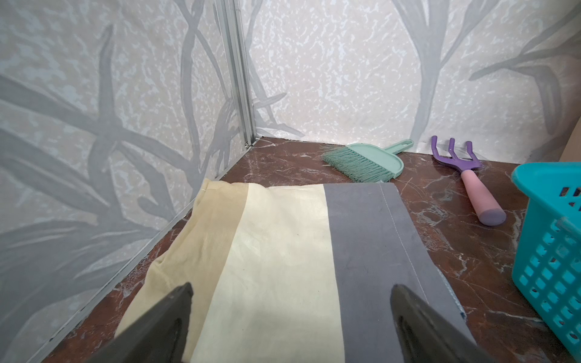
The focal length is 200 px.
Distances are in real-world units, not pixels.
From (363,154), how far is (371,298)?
0.27 metres

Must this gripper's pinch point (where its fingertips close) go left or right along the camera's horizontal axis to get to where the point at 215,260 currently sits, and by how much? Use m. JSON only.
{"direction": "left", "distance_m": 0.073}

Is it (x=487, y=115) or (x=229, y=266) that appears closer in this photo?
(x=229, y=266)

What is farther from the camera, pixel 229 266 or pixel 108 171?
pixel 108 171

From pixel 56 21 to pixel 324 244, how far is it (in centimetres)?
35.1

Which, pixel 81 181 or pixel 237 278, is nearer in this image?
pixel 237 278

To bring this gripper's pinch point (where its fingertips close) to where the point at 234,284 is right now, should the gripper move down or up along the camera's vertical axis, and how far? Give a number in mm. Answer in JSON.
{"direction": "down", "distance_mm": 40}

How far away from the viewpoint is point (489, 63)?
0.34m

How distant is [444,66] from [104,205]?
22.47 inches

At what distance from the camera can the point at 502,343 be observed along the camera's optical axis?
0.17 m

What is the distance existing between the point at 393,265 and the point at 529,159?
1.362 ft

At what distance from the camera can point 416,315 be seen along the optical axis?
0.07m

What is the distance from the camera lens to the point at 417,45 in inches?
14.07

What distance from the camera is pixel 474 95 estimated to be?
368mm

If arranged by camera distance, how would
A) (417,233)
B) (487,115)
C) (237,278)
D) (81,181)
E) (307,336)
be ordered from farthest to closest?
(487,115), (81,181), (417,233), (237,278), (307,336)

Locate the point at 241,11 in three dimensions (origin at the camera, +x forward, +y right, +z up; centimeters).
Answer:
(41.5, -9.8, 32.2)

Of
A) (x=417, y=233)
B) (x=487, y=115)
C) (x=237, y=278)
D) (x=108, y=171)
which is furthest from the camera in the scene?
(x=487, y=115)

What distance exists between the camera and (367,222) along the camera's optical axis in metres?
0.24

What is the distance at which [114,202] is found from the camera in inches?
10.88

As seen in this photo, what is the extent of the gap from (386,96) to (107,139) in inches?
18.53

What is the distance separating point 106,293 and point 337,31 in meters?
0.50

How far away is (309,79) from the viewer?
44.2 centimetres

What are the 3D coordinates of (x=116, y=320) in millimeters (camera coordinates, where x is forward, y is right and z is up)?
(194, -165, -126)

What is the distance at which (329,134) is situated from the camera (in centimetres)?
49.3

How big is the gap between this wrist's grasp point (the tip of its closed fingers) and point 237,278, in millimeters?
117

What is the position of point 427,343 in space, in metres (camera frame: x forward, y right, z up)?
(0.070, 0.048, -0.052)

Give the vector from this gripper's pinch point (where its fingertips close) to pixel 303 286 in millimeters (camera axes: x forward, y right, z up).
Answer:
(97, 13, -44)
